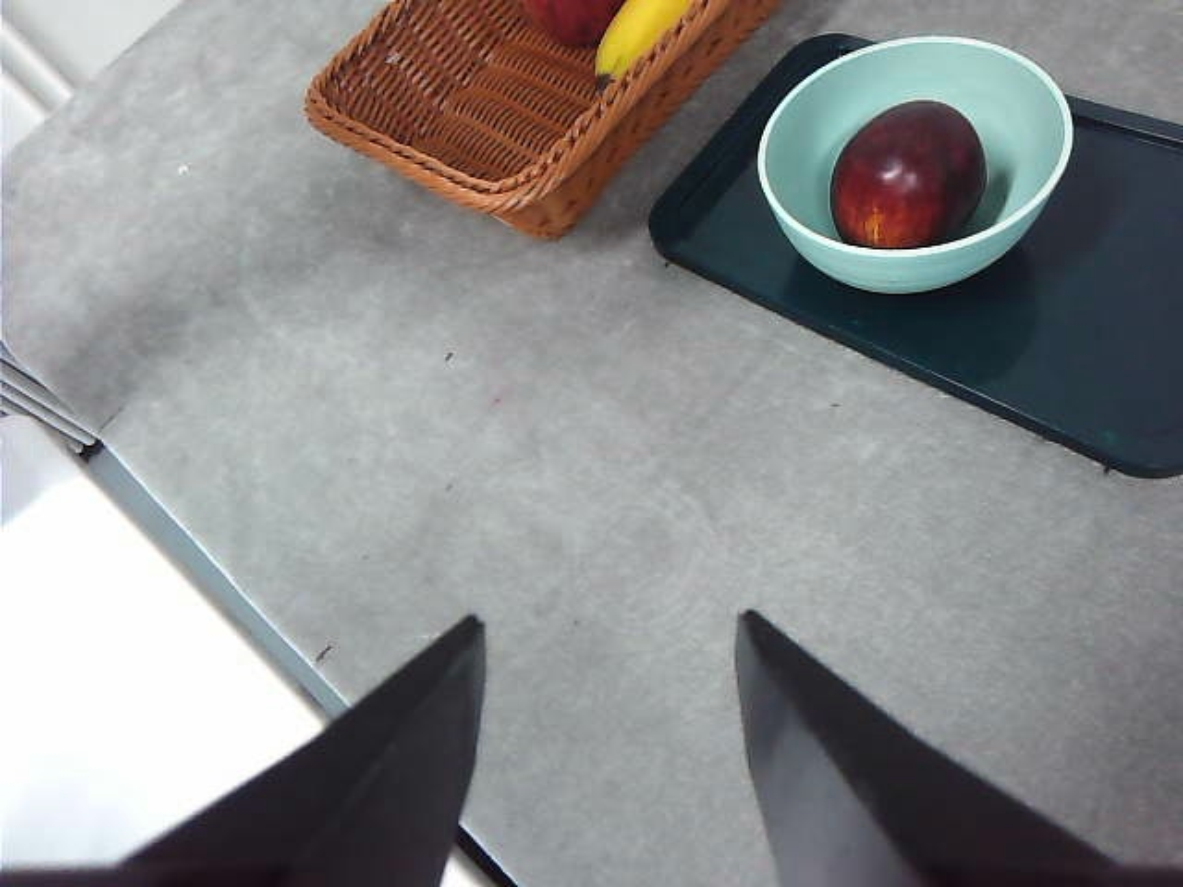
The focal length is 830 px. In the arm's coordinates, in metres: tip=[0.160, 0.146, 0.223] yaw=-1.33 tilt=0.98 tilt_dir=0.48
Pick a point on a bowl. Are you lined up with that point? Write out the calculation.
Bowl: at (814, 139)
Where the gripper would land, going straight down: (794, 832)
Gap right in the picture ~ 0.046 m
Gap up in the picture ~ 0.284 m
Picture right, in the arm's axes = (cos(yaw), sin(yaw)) = (cos(-1.33), sin(-1.33)) = (0.238, -0.971)
Picture up, in the arm's axes = (-sin(yaw), cos(yaw)) = (0.971, 0.238)
Move = gap right * picture right + gap up * picture up = 0.046 * (0.238, -0.971) + 0.284 * (0.971, 0.238) = (0.287, 0.023) m
Target = tip + move = (0.160, 0.146) + (0.287, 0.023) = (0.447, 0.169) m
Length of the move = sqrt(0.287**2 + 0.023**2) = 0.288 m
Lined up (within 0.02 m)? 0.288 >= 0.02, so no
